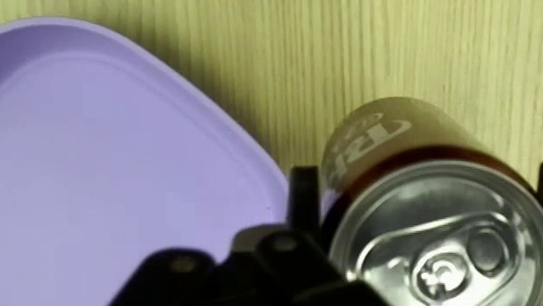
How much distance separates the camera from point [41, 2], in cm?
30.5 cm
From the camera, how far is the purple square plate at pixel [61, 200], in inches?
12.6 in
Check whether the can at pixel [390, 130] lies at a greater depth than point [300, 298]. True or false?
True
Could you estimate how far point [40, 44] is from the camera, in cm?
29.1 cm
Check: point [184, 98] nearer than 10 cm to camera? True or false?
False
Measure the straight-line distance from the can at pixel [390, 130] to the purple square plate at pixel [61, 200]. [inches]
7.9 in
